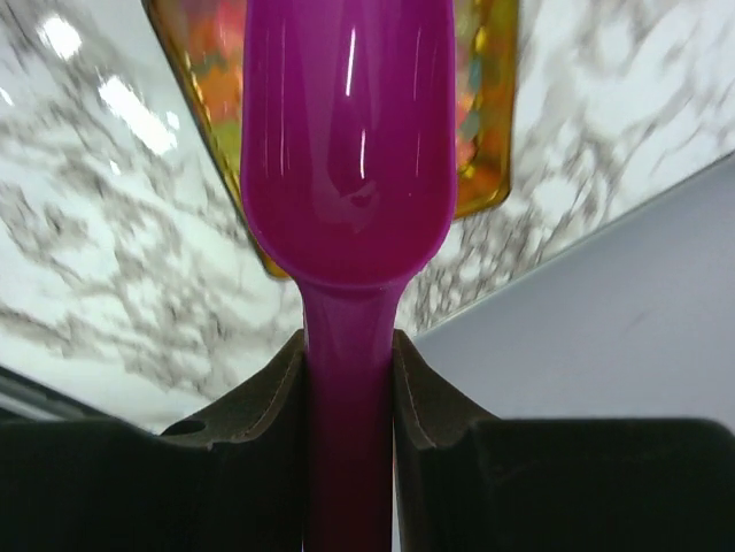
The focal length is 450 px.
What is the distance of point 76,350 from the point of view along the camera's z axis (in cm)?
33.8

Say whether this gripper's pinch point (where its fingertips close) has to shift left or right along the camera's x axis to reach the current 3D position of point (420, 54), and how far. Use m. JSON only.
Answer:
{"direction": "right", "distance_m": 0.017}

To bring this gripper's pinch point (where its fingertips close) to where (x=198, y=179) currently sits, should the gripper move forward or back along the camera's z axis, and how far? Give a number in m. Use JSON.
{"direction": "forward", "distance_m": 0.133}

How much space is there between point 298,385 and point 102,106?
22.0 centimetres

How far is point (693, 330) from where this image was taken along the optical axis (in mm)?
402

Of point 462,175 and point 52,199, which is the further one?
point 462,175

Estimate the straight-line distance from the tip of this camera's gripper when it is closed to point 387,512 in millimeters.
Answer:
54

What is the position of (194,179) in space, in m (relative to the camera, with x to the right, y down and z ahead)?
(-0.110, -0.062, 0.282)

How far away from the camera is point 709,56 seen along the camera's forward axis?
34.5cm

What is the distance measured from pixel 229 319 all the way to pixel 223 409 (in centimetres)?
29.6

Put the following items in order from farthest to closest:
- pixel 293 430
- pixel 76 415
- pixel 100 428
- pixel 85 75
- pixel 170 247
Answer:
pixel 76 415 → pixel 170 247 → pixel 85 75 → pixel 293 430 → pixel 100 428

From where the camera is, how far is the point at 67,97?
0.231 m

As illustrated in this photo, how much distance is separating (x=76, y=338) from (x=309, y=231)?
1.020ft

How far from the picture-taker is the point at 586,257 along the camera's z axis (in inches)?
18.73

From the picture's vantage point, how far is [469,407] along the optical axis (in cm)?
8.3

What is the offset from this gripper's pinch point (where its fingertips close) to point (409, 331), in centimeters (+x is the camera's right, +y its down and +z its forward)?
(4.5, 3.4, 30.3)

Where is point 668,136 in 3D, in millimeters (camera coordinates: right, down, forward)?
(260, -124, 388)

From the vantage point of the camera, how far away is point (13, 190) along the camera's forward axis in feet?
0.826

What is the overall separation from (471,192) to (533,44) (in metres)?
0.103

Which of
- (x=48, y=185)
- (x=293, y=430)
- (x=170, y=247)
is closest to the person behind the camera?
(x=293, y=430)

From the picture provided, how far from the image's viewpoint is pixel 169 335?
0.357 m

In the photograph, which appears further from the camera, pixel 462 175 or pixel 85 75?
pixel 462 175

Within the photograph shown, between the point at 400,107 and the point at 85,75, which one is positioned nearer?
the point at 400,107

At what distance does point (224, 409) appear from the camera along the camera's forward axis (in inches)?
3.28

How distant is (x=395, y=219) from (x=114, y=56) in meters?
0.207

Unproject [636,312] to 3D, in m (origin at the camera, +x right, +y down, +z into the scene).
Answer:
(0.257, 0.032, 0.432)

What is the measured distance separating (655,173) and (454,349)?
255 mm
